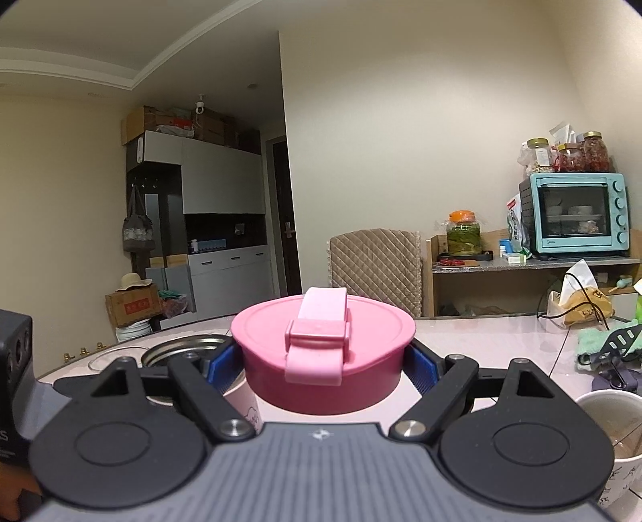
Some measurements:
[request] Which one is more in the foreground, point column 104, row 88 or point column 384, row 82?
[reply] Point column 384, row 82
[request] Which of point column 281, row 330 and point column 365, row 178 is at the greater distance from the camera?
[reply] Point column 365, row 178
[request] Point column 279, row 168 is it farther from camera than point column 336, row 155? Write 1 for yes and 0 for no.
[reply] 1
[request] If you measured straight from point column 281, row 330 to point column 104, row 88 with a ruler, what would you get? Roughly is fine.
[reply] Around 262 centimeters
